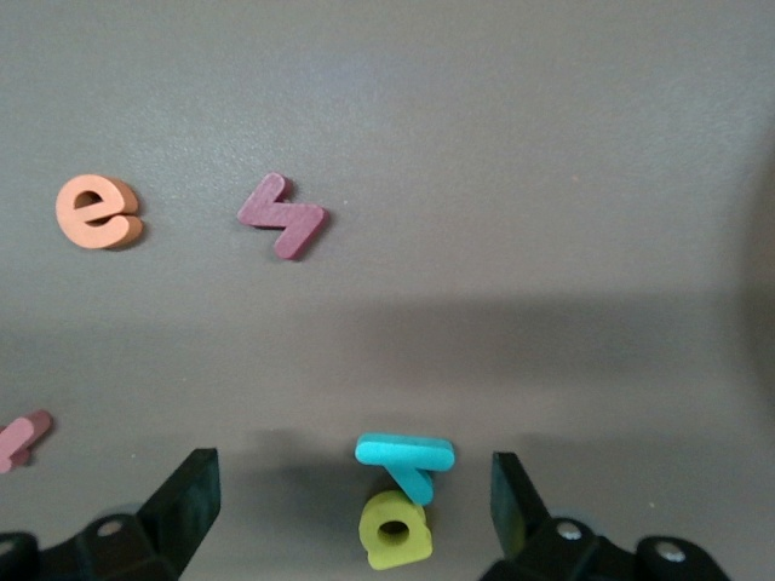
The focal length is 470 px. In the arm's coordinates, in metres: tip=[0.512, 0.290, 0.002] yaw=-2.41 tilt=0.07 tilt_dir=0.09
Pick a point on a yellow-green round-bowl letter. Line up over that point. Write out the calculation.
Yellow-green round-bowl letter: at (396, 530)
Where the gripper would land: (360, 458)
Offset right in the picture ≈ 0.012 m
Offset up in the picture ≈ -0.031 m
Picture right, in the arm's axes = (cos(yaw), sin(yaw)) = (cos(-2.41), sin(-2.41)) = (-0.744, -0.668)
Picture up, in the arm's axes = (-sin(yaw), cos(yaw)) = (0.668, -0.744)
Move = offset right * picture right + offset up * picture up = 0.012 * (-0.744, -0.668) + (-0.031) * (0.668, -0.744) = (-0.030, 0.015) m
Goal = tip + move = (0.512, 0.290) + (-0.030, 0.015) = (0.482, 0.305) m
Distance to move = sqrt((-0.030)^2 + 0.015^2) = 0.034 m
Already lined up (within 0.02 m)? 0.034 >= 0.02, so no
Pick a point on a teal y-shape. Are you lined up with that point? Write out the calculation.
Teal y-shape: at (406, 455)
Where the gripper would land: (360, 458)
Offset right in the picture ≈ 0.017 m
Offset up in the picture ≈ 0.001 m
Picture right, in the arm's axes = (cos(yaw), sin(yaw)) = (cos(-2.41), sin(-2.41)) = (-0.744, -0.668)
Picture up, in the arm's axes = (-sin(yaw), cos(yaw)) = (0.668, -0.744)
Move = offset right * picture right + offset up * picture up = 0.017 * (-0.744, -0.668) + 0.001 * (0.668, -0.744) = (-0.012, -0.012) m
Goal = tip + move = (0.512, 0.290) + (-0.012, -0.012) = (0.500, 0.278) m
Distance to move = sqrt((-0.012)^2 + (-0.012)^2) = 0.017 m
Lined up (within 0.02 m)? 0.017 < 0.02, so yes
